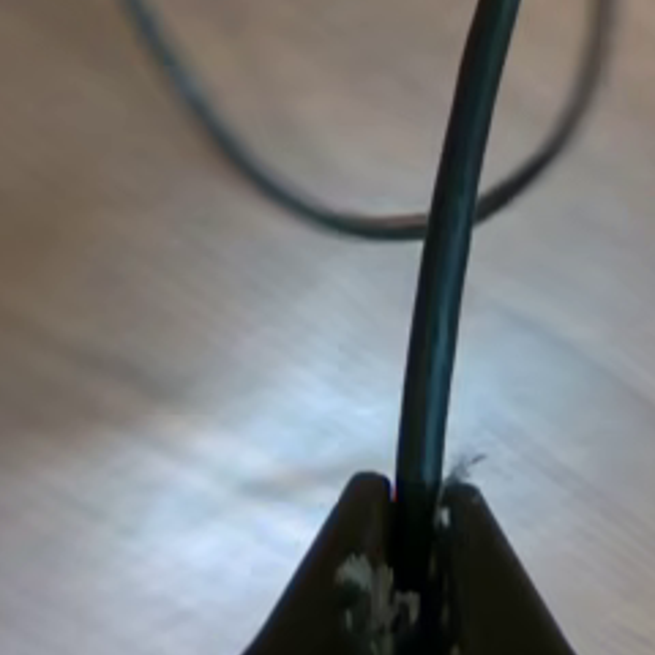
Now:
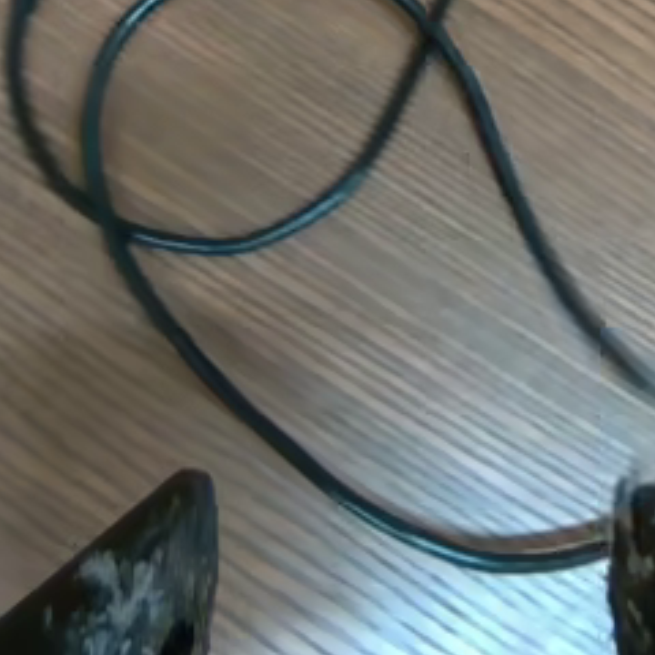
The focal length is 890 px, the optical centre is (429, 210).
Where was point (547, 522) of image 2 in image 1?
[385, 209]
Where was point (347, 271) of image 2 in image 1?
out of view
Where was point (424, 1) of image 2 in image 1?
out of view
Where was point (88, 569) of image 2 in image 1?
on the gripper
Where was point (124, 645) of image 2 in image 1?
on the gripper
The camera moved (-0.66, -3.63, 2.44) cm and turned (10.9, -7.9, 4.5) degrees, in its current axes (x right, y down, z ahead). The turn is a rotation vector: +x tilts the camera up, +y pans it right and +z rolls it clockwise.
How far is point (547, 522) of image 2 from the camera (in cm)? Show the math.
In image 1: (385, 209)
Lens distortion: small
Corrected for the turn = (385, 209) rotated by (-10.9, 7.9, -4.5) degrees = (515, 379)
Disparity in y = 379 - 522 = -143 px
Pixels from centre = 379 - 210 = 169 px
Depth = (focal length × move down - pixels from centre × move ahead) / disparity = (890 × (-3.63) - 169 × 2.44) / (-143) = (-3230.7 - 412.36) / (-143) = -3643.06 / (-143) = 25.5 cm
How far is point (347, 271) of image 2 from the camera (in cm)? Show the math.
In image 1: out of view, so can't triangulate
Depth ≈ 26.1 cm
